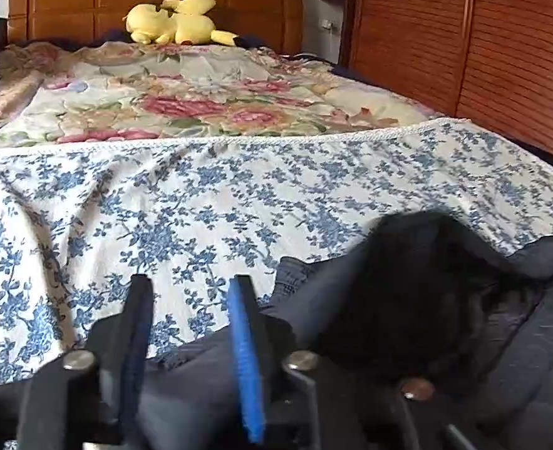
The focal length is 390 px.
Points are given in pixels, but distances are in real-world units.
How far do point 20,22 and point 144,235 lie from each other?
5.096 feet

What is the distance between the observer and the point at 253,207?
0.535 metres

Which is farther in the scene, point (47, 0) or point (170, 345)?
point (47, 0)

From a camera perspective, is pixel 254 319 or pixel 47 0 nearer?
pixel 254 319

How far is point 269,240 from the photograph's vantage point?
1.541ft

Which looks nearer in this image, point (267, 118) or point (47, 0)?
point (267, 118)

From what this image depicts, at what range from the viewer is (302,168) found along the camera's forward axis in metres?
0.666

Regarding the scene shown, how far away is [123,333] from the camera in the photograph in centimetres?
8.6

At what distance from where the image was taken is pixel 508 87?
3.137 feet

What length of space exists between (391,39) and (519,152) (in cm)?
86.0

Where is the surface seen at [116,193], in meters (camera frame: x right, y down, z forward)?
(-0.222, -0.042, 0.501)

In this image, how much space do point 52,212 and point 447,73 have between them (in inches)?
49.95

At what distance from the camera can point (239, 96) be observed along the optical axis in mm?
1079

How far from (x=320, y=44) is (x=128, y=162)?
71.70 inches

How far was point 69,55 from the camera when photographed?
1.188 meters

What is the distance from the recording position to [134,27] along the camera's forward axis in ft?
4.443

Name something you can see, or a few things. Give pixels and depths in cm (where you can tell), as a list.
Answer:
- bed [173,210]: 49.4 cm
- jacket [480,336]

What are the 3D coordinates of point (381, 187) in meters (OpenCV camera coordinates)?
(0.184, -0.062, 0.651)
